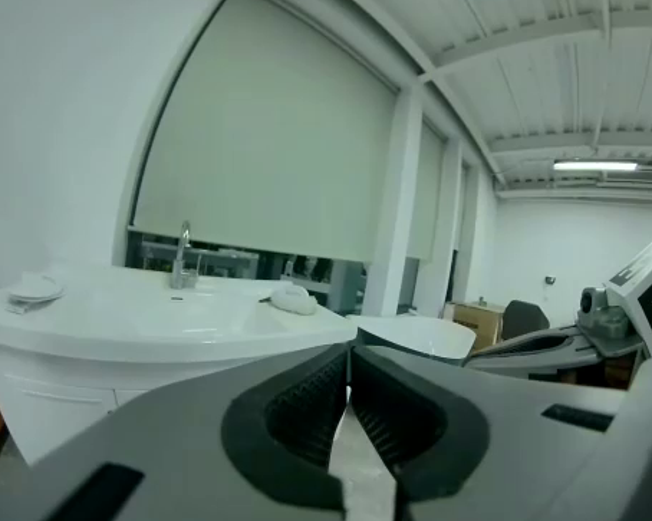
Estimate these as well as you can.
point (249, 340) depth estimate - 0.48 m.
point (464, 205) camera distance - 2.69 m.
point (371, 304) range from camera - 1.62 m.
distance point (371, 304) to point (507, 261) - 3.29 m.
point (507, 261) observed depth - 3.18 m.
point (432, 253) camera range - 2.27 m.
point (474, 201) z-depth - 2.58 m.
point (286, 306) depth - 0.75 m.
